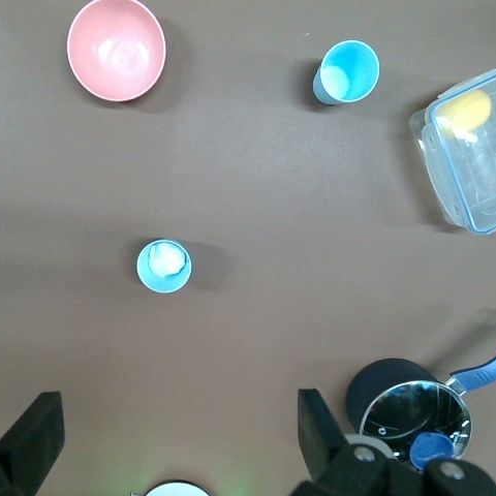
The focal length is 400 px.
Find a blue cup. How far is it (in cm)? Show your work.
Pixel: (348, 71)
Opposite edges: (346, 40), (346, 102)
Apparent span = 102 - 40 = 62 px
Actual span: about 8.5 cm
Distance from the camera = focal length * actual span / apparent span = 400 * 8.5 / 62 = 54.8 cm
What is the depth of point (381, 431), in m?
0.66
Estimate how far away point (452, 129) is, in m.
0.54
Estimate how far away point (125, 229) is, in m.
0.65
